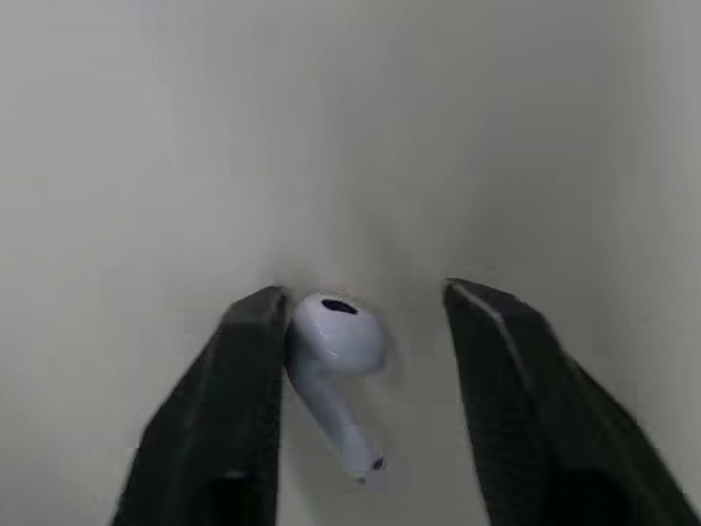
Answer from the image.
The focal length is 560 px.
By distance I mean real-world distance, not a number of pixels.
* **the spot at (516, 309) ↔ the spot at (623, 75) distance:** 4.2 cm.
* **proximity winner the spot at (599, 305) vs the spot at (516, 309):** The spot at (516, 309).
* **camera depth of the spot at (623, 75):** 8.8 cm.
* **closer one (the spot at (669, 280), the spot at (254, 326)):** The spot at (254, 326).
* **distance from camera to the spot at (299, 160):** 9.5 cm.
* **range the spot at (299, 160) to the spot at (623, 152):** 5.4 cm.
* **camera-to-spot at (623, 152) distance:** 9.2 cm.
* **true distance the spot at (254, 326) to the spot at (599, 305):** 6.3 cm.
